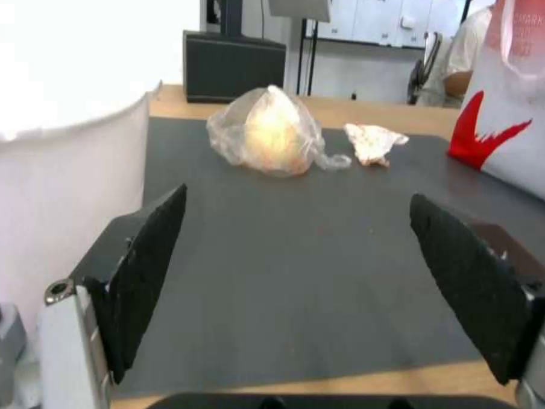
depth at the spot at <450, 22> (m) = 2.95
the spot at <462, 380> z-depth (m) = 0.16
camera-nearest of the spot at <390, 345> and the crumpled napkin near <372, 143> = spot at <390, 345>
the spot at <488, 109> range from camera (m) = 0.40
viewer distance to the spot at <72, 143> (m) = 0.13
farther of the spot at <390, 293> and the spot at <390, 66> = spot at <390, 66>
